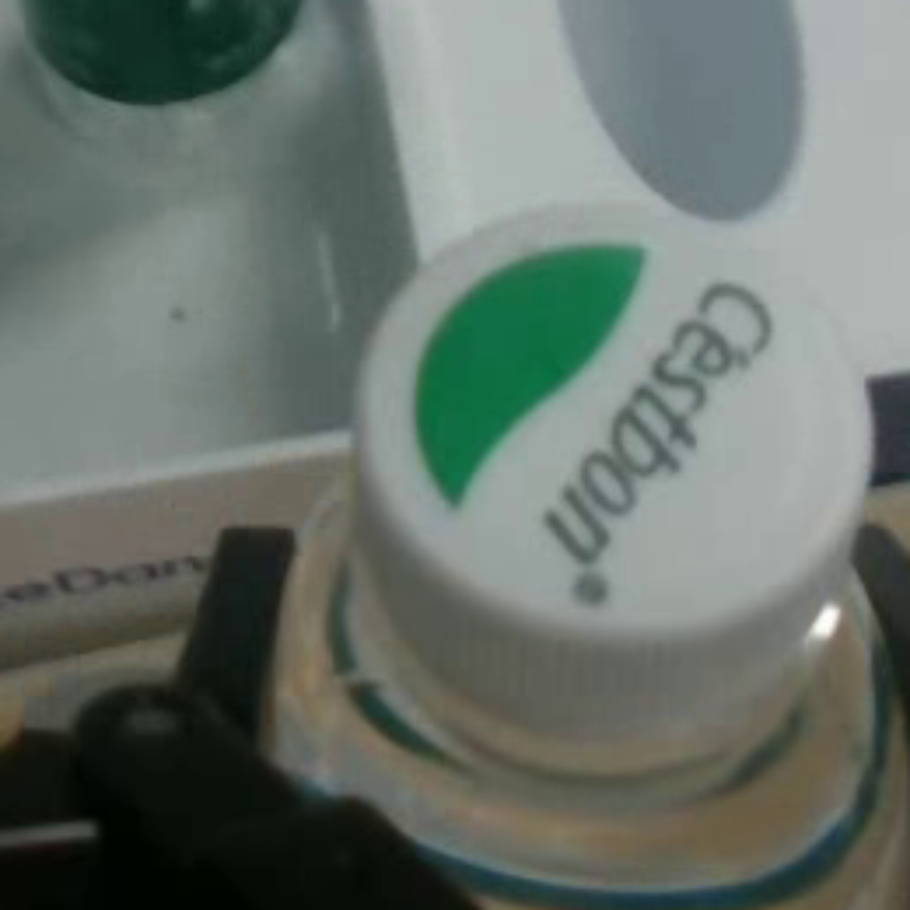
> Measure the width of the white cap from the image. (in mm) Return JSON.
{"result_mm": 32}
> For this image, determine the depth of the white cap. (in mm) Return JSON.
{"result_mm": 136}
